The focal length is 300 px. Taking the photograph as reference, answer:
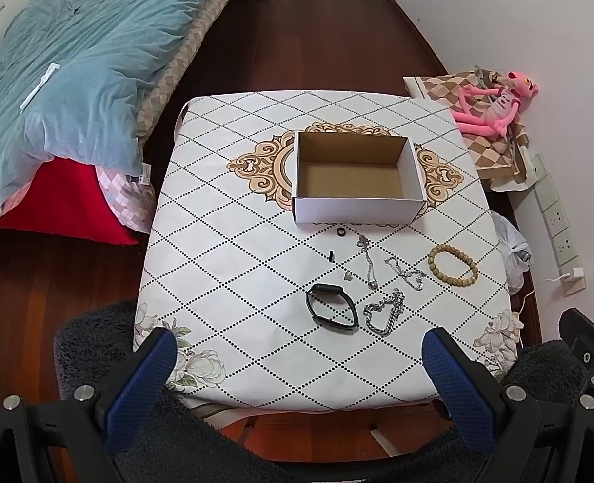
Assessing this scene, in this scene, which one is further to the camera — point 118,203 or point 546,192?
point 546,192

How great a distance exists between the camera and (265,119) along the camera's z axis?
529 mm

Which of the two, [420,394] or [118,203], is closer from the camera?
[420,394]

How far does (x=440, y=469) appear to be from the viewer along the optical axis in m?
0.23

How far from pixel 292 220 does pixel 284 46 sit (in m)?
1.39

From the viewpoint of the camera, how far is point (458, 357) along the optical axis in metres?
0.08

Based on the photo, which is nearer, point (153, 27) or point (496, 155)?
point (153, 27)

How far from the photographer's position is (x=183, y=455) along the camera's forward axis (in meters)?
0.26

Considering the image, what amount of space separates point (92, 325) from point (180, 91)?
48.81 inches

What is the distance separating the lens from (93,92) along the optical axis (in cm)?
40.6

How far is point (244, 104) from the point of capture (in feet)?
1.80

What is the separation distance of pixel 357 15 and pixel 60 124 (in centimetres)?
198.7

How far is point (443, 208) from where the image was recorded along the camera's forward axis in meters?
0.45

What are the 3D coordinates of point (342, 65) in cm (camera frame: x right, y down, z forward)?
(22.7, -87.7, 129.6)

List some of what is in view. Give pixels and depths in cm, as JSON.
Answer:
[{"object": "scattered jewelry", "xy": [414, 275], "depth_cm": 40.0}, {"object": "cardboard box", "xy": [356, 177], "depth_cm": 46.6}]

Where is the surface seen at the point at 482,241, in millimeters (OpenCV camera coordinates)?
(300, 1, 419)

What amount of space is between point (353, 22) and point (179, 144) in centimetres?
171.3

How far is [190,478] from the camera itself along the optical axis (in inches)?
9.41
